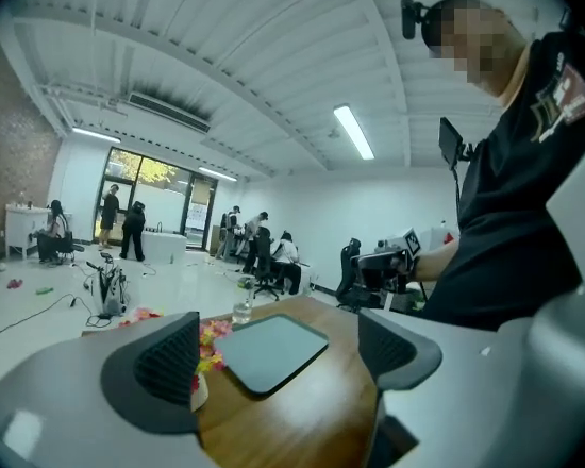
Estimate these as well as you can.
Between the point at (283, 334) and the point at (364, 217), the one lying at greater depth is the point at (364, 217).
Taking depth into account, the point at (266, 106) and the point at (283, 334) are 2.7 meters apart.
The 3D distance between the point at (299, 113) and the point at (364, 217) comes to 2.2 meters.
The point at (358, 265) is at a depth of 0.3 meters.
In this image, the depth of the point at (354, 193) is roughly 3.3 meters.
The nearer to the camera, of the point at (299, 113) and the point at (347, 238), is the point at (299, 113).
